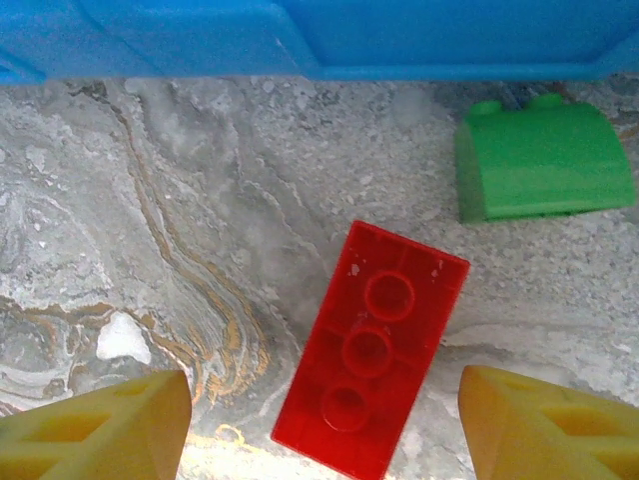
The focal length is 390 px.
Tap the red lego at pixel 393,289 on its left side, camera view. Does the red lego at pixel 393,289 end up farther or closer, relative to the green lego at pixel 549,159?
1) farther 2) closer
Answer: 2)
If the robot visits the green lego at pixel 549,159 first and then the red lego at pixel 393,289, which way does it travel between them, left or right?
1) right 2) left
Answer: 2)
